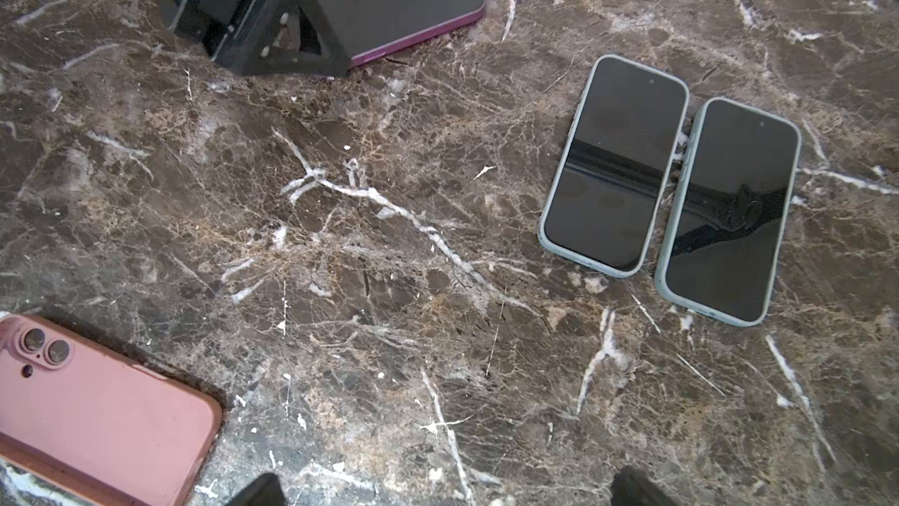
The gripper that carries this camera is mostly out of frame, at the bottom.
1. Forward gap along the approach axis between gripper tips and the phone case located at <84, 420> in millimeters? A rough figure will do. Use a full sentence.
Counting only the direction the gripper points, the phone case located at <84, 420> is ahead of the jaw tips by 98 millimeters.
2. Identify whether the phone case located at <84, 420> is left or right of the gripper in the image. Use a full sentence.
To bring the tool in line with the phone case located at <84, 420>, nudge it left.
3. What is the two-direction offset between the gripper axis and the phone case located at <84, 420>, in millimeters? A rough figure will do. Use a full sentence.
The sideways and vertical offset from the gripper's axis to the phone case located at <84, 420> is 228 millimeters to the left and 73 millimeters down.
